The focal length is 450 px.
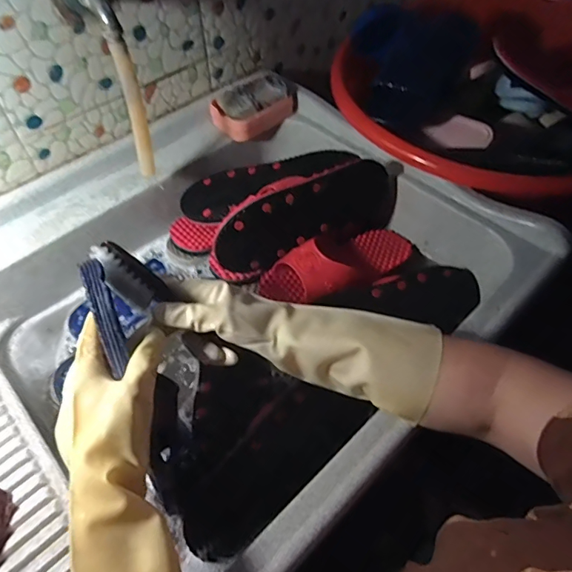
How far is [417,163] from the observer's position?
25.10 inches

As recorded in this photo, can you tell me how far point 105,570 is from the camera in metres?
0.31

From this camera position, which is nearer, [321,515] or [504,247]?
[321,515]

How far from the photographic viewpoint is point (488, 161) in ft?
2.10

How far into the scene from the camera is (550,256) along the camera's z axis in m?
0.56

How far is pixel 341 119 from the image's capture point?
70.6 cm

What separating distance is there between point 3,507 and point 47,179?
1.336ft

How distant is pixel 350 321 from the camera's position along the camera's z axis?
1.421ft

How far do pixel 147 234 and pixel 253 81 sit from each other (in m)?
0.29

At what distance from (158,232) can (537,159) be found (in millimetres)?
559

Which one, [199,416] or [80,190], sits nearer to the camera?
[199,416]

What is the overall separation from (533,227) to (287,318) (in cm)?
34.3

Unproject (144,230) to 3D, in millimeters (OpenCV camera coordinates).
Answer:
(-217, -85, 697)

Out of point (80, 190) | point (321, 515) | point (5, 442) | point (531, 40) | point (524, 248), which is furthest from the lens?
point (531, 40)

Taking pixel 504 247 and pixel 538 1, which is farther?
pixel 538 1

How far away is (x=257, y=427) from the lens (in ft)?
1.63

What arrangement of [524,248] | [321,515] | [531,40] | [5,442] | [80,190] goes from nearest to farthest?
[321,515] < [5,442] < [524,248] < [80,190] < [531,40]

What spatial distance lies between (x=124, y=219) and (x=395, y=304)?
0.40m

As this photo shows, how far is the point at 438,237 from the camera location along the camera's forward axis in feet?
2.15

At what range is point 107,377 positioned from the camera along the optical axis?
382 mm

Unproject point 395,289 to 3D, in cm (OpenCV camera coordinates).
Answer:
(14.5, 0.4, 60.3)

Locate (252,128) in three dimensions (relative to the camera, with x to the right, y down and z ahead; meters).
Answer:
(-0.052, -0.241, 0.697)

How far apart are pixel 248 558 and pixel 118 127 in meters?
0.58
